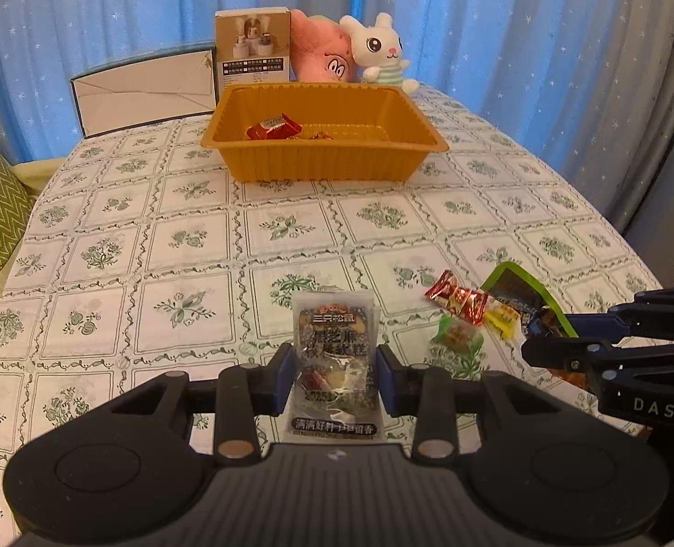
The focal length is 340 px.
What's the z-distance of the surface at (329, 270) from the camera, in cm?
The camera is 30.1 cm from the surface at (329, 270).

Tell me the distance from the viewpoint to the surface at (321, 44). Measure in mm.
Approximately 533 mm.

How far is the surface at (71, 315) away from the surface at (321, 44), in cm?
Around 59.1 cm.

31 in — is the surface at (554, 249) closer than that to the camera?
Yes.

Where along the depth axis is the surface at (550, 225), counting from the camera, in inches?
Close to 15.0 in.

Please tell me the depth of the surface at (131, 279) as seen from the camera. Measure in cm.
I'd estimate 27.4 cm.

